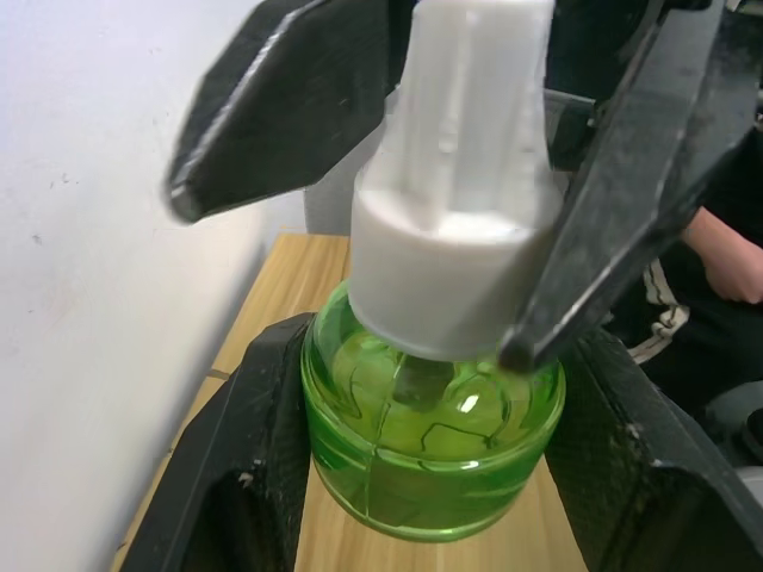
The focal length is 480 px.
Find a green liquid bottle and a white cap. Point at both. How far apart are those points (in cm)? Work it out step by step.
Green liquid bottle: pixel (429, 448), depth ≈ 6.4 cm
White cap: pixel (460, 216), depth ≈ 5.3 cm
Offset in the image plane ≈ 3.0 cm
Depth offset = 6.4 - 5.3 = 1.1 cm
Distance = √(offset in the image plane² + depth offset²) = √(3.0² + 1.1²) = 3.2 cm
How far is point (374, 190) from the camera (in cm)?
5.6
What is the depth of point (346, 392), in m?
0.067
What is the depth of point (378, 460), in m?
0.065
